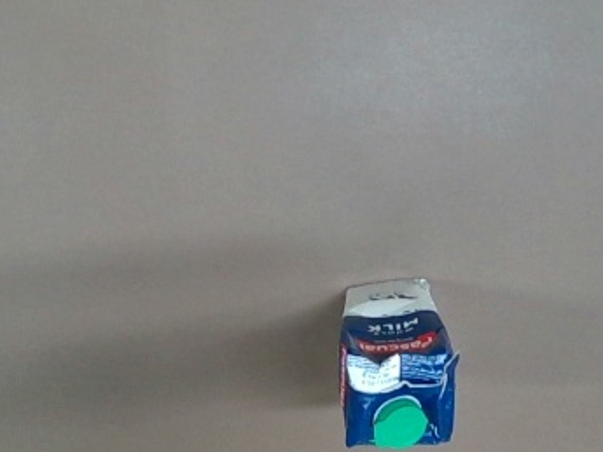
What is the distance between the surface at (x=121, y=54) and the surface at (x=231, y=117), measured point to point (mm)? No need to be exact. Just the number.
108
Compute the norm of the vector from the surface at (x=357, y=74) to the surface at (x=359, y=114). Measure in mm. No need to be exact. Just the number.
34
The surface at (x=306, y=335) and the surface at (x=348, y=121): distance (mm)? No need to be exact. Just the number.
195
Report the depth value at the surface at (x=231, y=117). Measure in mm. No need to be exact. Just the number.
590
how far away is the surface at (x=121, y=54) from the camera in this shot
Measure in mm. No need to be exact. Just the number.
586
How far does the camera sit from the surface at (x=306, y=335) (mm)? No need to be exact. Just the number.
611
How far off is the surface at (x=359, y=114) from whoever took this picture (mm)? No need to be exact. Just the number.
585
